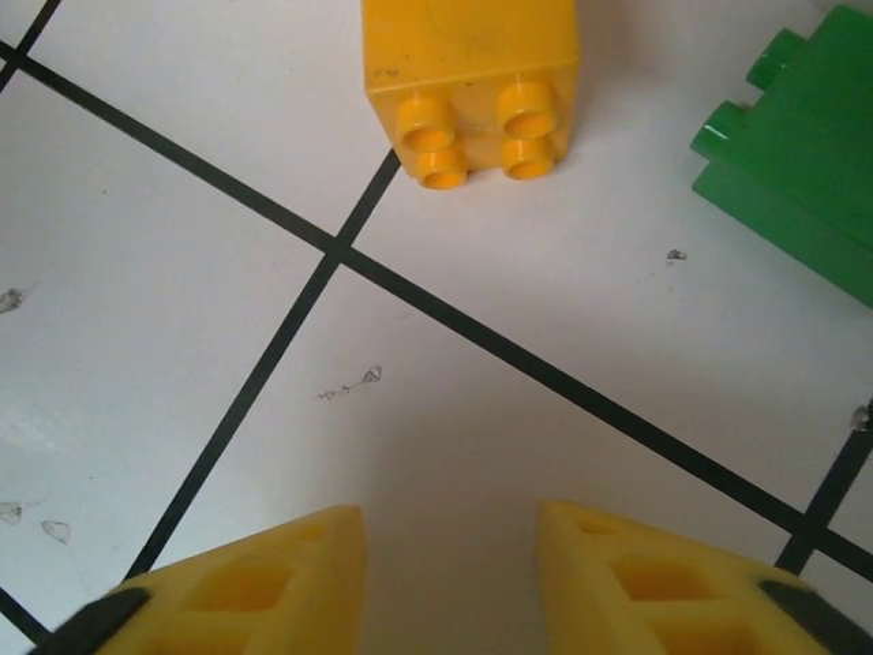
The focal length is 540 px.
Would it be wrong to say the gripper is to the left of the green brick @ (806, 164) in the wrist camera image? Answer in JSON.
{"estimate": "no"}
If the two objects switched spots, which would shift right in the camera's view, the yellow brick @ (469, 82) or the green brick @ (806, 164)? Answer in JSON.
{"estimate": "the yellow brick"}
